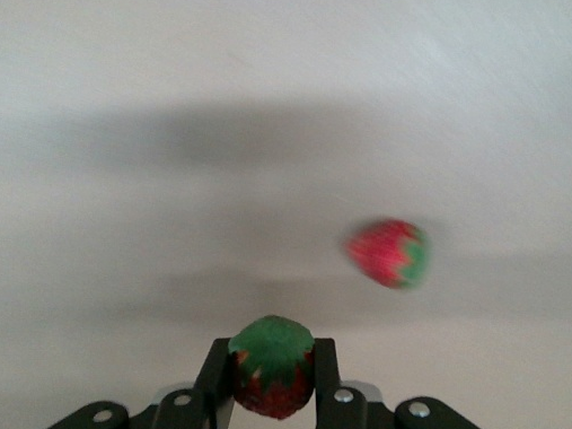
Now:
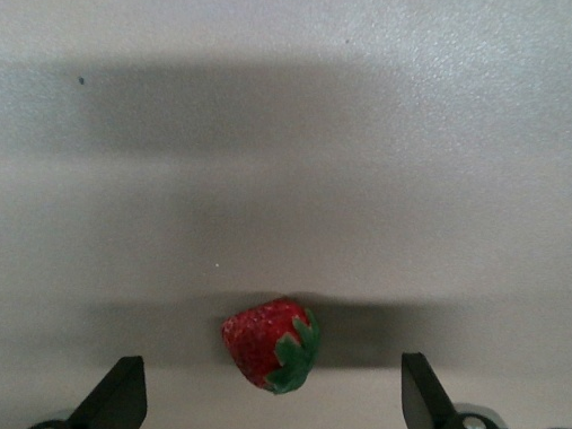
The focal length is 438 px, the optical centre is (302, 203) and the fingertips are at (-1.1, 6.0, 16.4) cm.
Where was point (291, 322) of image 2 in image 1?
[404, 233]
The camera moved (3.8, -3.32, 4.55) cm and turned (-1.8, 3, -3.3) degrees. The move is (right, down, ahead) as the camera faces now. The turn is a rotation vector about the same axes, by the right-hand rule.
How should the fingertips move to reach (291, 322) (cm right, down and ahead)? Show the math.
Same point in image 1: (404, 233)
Lens distortion: small
Without the rotation = (404, 233) rotated by (1.8, -3, 3.3) degrees = (378, 224)
Shift in y = 224 - 322 = -98 px
Pixels from centre = 224 - 203 = 21 px
Depth = (focal length * move down - pixels from centre * move ahead) / shift = (438 * (-3.32) - 21 * 4.55) / (-98) = (-1454.16 - 95.55) / (-98) = -1549.71 / (-98) = 15.8 cm
Right of the camera = (x - centre x) * depth / focal length = (291 - 302) * 15.8 / 438 = -0.4 cm
Down from the camera = (y - centre y) * depth / focal length = (322 - 203) * 15.8 / 438 = 4.3 cm
From the fingertips = (right, down, depth) - fingertips = (-0.4, 4.3, 15.8) - (-1.1, 6.0, 16.4) = (0.7, -1.7, -0.6) cm
Would the fingertips close on that exact spot? maybe
